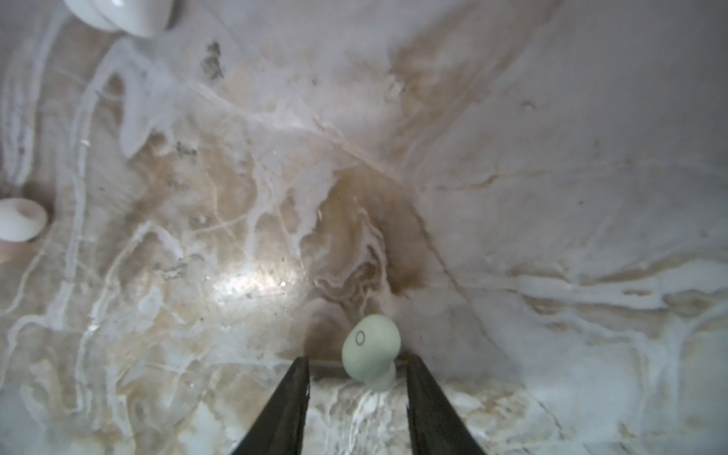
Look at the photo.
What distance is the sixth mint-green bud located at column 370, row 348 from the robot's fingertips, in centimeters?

It measures 1.3 cm.

